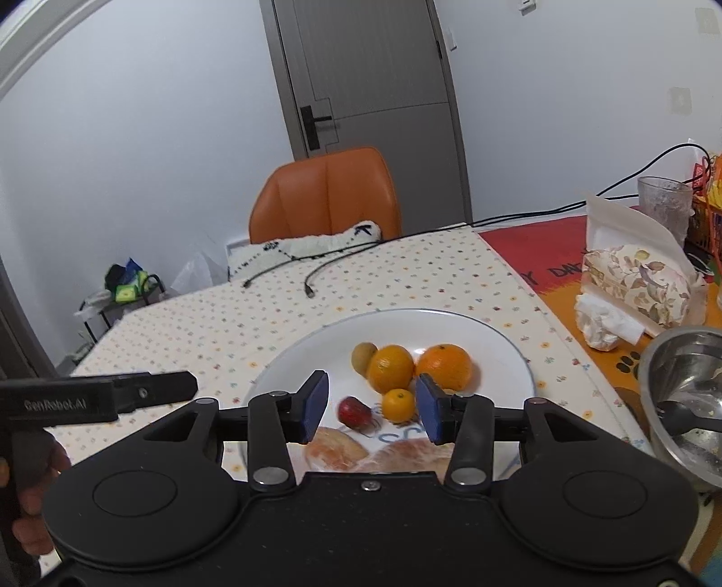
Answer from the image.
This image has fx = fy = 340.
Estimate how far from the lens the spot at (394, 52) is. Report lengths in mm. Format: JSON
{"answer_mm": 1388}
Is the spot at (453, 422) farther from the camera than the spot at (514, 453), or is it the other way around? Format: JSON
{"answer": "spot at (514, 453)"}
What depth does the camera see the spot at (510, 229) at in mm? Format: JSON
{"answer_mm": 539}
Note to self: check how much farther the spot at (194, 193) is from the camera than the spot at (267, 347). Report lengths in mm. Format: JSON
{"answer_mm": 1236}
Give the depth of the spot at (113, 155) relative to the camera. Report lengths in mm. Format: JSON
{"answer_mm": 1403}
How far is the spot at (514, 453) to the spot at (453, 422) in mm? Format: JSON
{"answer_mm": 92}
